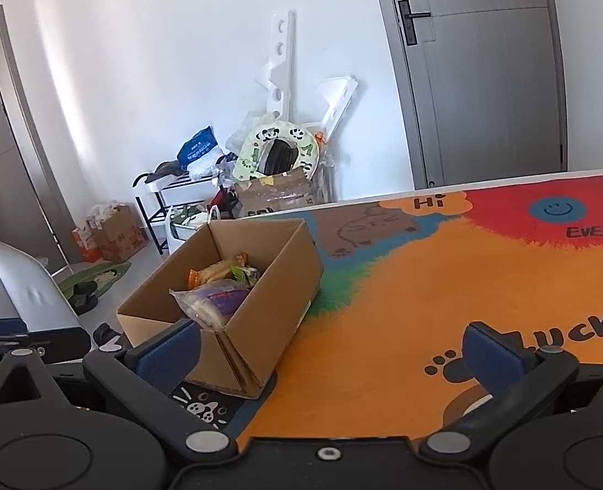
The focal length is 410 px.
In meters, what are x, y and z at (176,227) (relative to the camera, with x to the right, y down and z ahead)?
(-0.658, -0.090, 2.106)

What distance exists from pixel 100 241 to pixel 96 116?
847mm

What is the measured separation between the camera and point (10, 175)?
235.5 cm

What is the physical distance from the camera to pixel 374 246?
1.976 feet

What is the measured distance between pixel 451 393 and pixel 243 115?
2.076 m

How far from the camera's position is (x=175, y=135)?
2349 mm

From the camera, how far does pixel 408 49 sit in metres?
1.802

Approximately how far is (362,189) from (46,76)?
7.620 ft

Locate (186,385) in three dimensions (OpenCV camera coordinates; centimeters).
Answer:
(-13.3, 16.1, 44.1)

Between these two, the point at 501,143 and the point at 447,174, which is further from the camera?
the point at 447,174

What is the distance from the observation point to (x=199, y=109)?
7.292 ft

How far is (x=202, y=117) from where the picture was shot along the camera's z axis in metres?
2.244

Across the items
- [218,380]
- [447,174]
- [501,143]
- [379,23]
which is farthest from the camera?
[447,174]

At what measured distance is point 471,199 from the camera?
64.9 cm

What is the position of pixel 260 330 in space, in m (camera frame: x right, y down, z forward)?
(-0.040, 0.082, 0.393)

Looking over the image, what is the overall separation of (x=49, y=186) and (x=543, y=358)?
3110 mm

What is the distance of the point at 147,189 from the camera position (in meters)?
2.394

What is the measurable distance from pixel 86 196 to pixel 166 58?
127.6cm

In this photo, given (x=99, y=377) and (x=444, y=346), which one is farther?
(x=444, y=346)

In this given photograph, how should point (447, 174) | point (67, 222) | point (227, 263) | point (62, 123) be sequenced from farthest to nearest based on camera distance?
point (67, 222) → point (62, 123) → point (447, 174) → point (227, 263)

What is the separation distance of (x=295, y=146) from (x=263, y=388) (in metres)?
1.575

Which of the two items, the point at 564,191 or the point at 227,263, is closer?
the point at 227,263

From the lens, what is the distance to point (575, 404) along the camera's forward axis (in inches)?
2.88
